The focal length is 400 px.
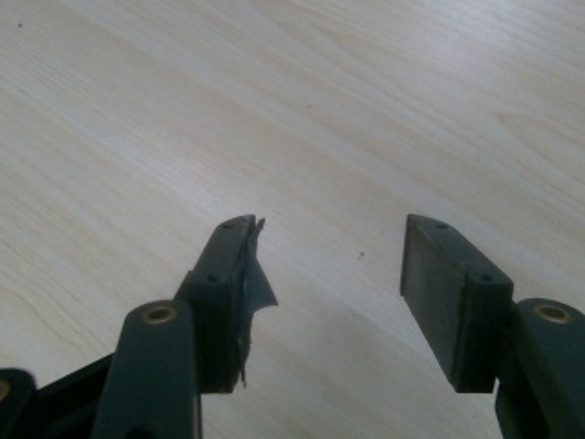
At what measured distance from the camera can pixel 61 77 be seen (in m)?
0.191

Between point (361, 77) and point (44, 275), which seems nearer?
point (44, 275)

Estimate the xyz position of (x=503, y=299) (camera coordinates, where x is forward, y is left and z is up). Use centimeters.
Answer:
(7.0, -3.7, -1.4)

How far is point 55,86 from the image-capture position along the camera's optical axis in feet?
0.620

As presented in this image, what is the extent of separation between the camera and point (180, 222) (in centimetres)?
16.1

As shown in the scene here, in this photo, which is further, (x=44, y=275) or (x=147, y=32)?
(x=147, y=32)

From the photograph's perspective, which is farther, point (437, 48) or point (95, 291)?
point (437, 48)

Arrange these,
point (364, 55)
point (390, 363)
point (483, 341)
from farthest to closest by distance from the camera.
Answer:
point (364, 55) > point (390, 363) > point (483, 341)

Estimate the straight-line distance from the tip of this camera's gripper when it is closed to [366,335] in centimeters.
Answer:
4.9

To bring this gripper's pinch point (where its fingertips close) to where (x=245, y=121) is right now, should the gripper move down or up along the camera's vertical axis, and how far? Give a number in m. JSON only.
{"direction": "up", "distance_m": 0.051}

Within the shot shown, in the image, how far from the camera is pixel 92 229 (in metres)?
0.160

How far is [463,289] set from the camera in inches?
2.83

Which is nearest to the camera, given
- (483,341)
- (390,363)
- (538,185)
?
(483,341)

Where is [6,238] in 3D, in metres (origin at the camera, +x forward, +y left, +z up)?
(0.159, 0.115, -0.008)

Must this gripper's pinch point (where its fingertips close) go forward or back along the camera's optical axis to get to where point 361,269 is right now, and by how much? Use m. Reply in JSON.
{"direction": "forward", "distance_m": 0.039}

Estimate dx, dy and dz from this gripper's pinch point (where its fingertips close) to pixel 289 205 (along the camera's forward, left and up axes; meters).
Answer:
(0.050, 0.010, 0.012)

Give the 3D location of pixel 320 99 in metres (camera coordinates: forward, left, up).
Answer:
(0.184, -0.013, 0.055)

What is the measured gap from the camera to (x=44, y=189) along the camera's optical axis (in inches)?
6.59

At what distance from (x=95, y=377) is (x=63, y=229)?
11.6 centimetres

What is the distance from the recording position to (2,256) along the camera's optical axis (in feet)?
0.511

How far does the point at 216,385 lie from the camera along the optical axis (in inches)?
2.97

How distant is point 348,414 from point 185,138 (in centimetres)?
12.9

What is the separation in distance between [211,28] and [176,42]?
0.064 ft

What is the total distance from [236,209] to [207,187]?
1.6cm

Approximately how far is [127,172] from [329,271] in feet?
0.314

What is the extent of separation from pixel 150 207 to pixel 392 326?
0.106 m

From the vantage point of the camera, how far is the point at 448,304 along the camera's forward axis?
0.077 meters
